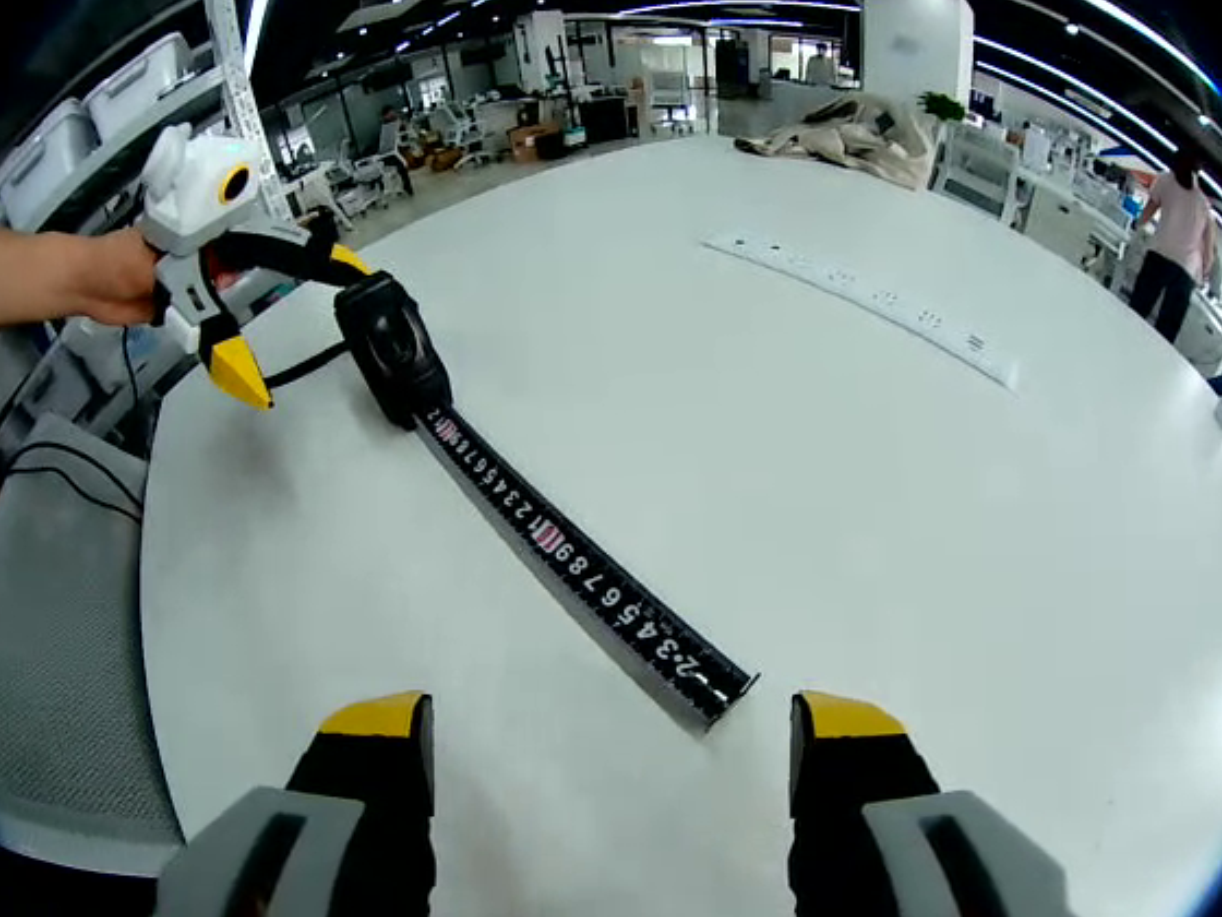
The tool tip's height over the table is 4 centimetres.
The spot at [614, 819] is 0 centimetres above the table.
